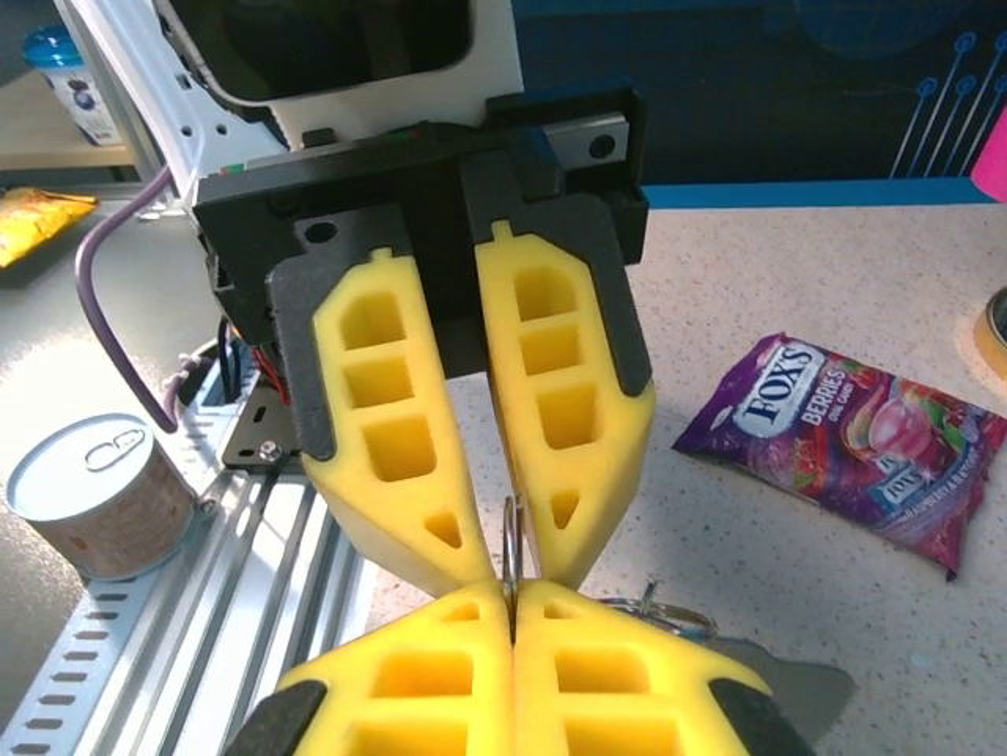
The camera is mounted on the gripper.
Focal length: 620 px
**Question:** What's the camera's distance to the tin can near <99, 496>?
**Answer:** ~31.4 cm.

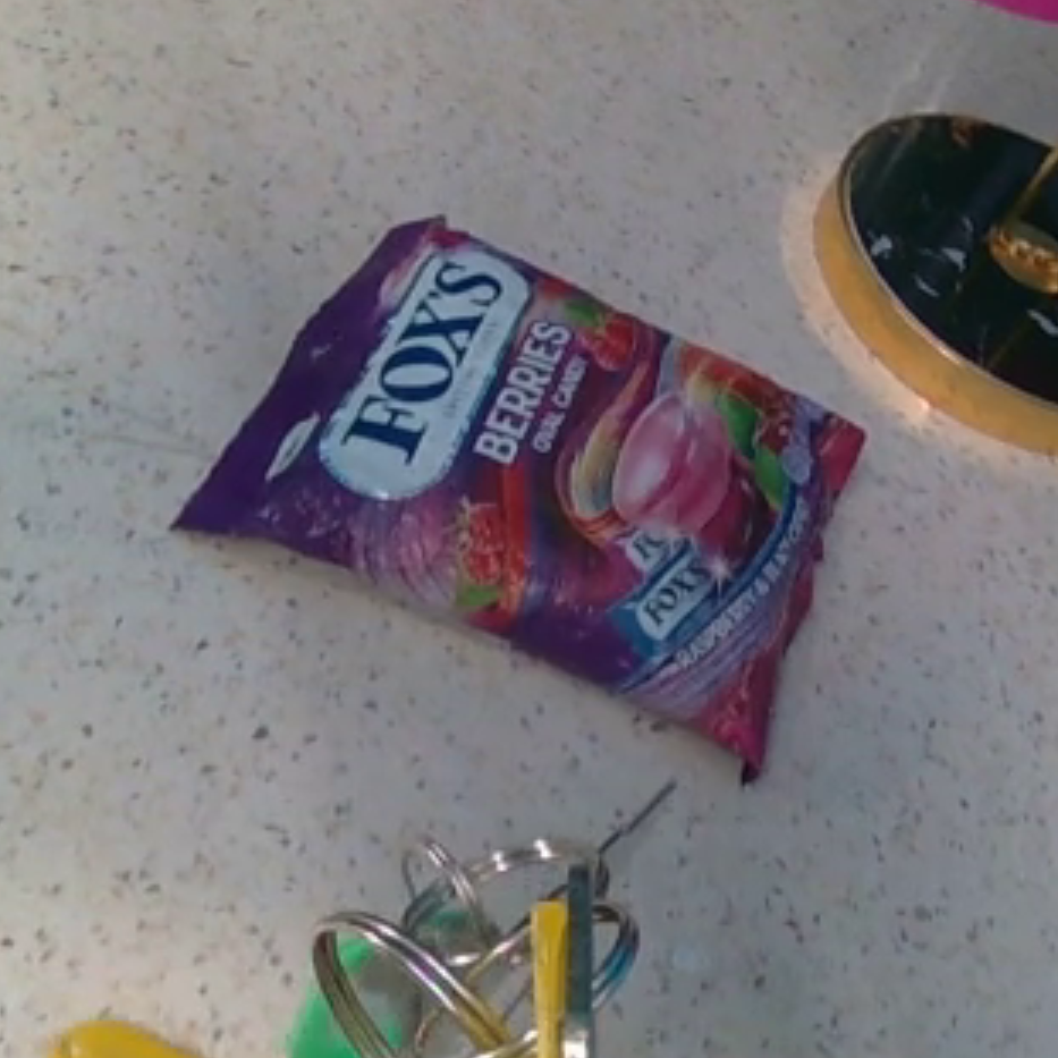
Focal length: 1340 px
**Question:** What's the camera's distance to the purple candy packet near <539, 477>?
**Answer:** ~35.0 cm.

